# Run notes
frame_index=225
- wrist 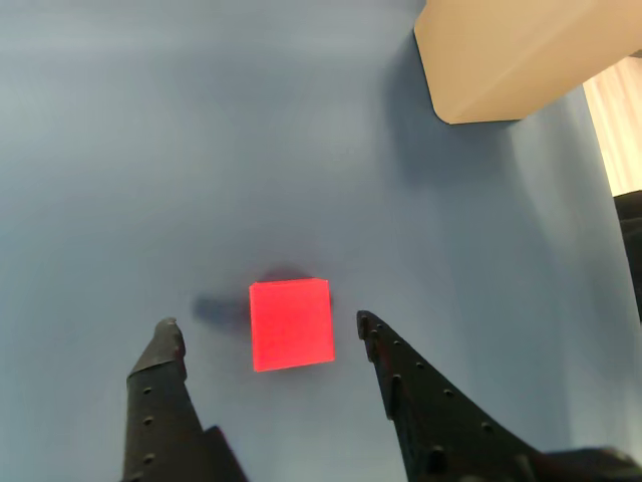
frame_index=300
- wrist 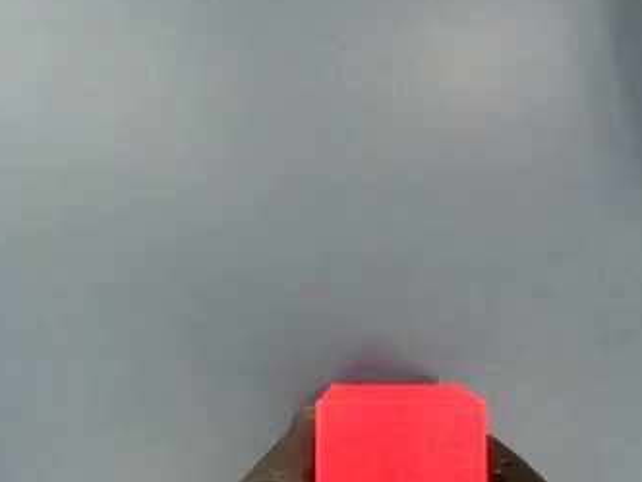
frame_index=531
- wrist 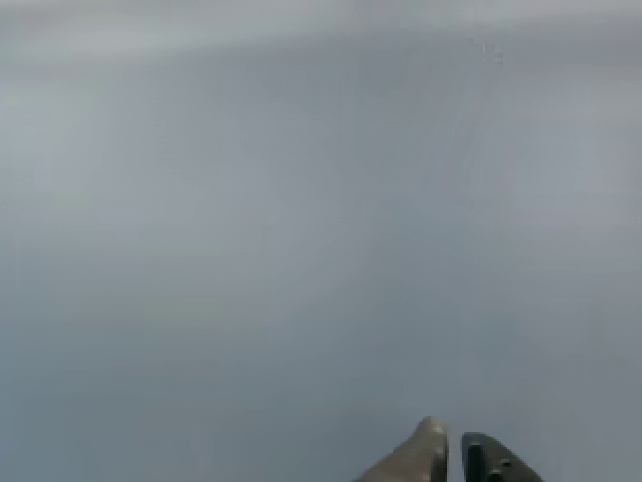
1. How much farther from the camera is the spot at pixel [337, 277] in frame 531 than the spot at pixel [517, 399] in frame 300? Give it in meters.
0.051 meters
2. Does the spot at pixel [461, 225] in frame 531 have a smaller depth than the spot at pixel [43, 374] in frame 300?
no
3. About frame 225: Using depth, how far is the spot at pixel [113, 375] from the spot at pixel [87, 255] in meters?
approximately 0.076 meters
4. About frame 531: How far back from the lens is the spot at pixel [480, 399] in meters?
approximately 0.155 meters
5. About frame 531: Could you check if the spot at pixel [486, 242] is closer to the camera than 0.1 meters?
no
